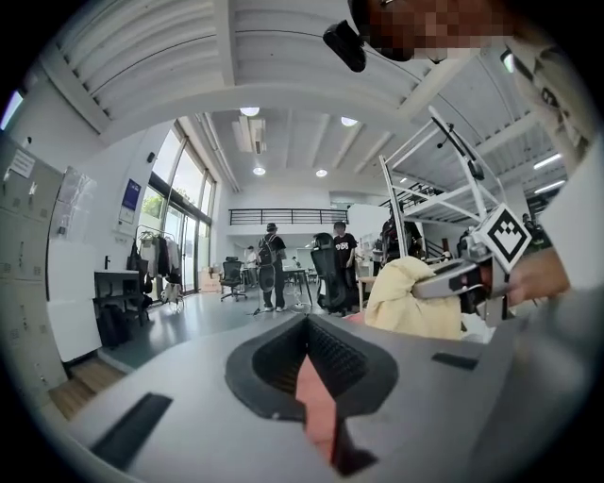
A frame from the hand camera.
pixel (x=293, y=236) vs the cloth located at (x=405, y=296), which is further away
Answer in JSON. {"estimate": "pixel (x=293, y=236)"}
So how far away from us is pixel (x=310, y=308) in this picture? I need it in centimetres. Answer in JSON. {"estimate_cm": 253}
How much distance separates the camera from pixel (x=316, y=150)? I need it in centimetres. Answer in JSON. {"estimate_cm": 563}
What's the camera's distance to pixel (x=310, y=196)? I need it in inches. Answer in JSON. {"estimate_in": 275}
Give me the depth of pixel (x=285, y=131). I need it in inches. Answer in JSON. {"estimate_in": 175}
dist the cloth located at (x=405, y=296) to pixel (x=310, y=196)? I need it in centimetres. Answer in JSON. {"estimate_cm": 721}
